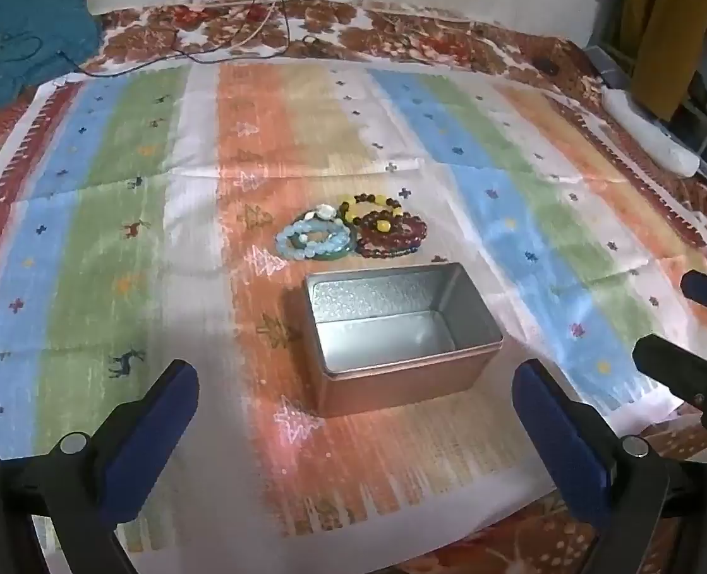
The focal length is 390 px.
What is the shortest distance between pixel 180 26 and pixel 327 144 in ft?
2.074

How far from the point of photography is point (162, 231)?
37.6 cm

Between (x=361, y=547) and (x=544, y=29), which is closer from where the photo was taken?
(x=361, y=547)

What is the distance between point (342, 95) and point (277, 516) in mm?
657

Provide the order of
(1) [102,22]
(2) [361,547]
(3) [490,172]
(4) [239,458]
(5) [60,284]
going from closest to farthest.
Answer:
(2) [361,547]
(4) [239,458]
(5) [60,284]
(3) [490,172]
(1) [102,22]

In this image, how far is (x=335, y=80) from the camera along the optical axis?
2.228 feet

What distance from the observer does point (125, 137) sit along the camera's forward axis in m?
0.470

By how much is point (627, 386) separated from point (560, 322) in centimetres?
11.0

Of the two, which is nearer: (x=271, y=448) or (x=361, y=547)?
(x=361, y=547)

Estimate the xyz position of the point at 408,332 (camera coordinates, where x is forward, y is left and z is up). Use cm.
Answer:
(35.6, -5.1, -4.2)

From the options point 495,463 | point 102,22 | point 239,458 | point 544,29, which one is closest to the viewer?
point 239,458

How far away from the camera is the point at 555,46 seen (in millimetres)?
992

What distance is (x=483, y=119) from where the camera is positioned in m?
0.696

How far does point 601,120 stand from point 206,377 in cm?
118.9

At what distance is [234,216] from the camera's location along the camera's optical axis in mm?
411

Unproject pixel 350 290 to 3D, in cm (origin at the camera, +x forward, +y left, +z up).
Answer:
(32.3, 0.2, -0.3)

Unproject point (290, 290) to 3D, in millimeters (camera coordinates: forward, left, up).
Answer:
(367, 60, -3)

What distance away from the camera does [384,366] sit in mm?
255

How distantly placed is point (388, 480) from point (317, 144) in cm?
44.3

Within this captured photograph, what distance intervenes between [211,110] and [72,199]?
26.8cm

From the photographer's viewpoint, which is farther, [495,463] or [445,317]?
[445,317]

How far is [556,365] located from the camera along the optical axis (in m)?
0.351

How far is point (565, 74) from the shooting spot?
973 mm
